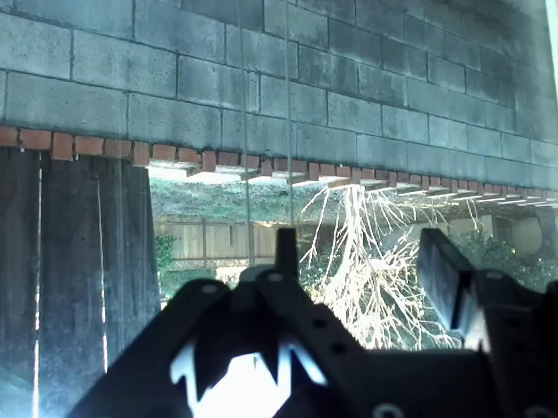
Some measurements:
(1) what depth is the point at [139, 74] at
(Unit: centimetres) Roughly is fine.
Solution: About 168 cm.
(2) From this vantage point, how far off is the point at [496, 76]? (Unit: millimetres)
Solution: About 3038 mm.
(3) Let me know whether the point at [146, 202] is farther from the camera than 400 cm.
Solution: No.
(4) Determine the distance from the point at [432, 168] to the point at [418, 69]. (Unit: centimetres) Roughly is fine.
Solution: About 60 cm.
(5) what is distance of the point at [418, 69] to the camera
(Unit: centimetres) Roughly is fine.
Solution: About 259 cm.
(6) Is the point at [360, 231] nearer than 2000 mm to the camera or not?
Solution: No.
